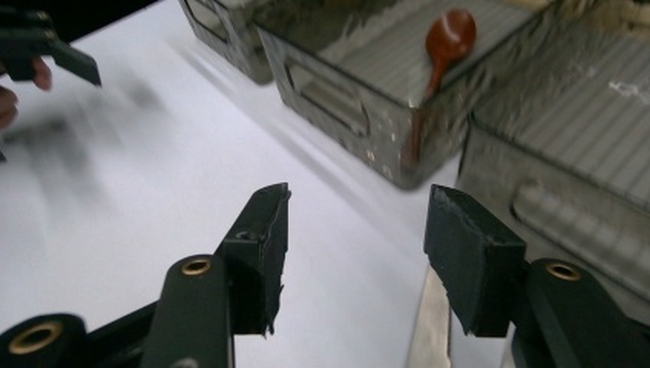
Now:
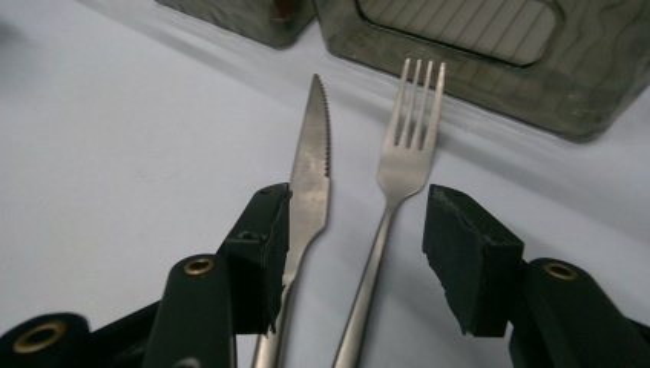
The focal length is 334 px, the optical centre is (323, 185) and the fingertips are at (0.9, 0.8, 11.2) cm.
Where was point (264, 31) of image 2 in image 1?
[393, 171]
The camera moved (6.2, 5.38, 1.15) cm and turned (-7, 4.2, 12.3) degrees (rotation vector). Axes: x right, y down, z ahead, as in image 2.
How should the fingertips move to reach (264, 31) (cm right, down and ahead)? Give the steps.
Same point in image 1: (393, 171)
Lens distortion: small
Without the rotation = (393, 171) rotated by (7, -4.2, -12.3) degrees = (360, 118)
Shift in x = 360 - 264 = 96 px
Pixels from centre = 360 - 323 = 37 px
Depth = (focal length × move right - pixels from centre × move ahead) / shift = (334 × 6.2 - 37 × 1.15) / 96 = (2070.8 - 42.55) / 96 = 2028.25 / 96 = 21.1 cm
Right of the camera = (x - centre x) × depth / focal length = (264 - 323) × 21.1 / 334 = -3.7 cm
Down from the camera = (y - centre y) × depth / focal length = (31 - 185) × 21.1 / 334 = -9.7 cm
Offset = (right, down, depth) - fingertips = (-3.7, -9.7, 21.1) - (0.9, 0.8, 11.2) = (-4.6, -10.5, 9.9) cm
Between the fingers? no
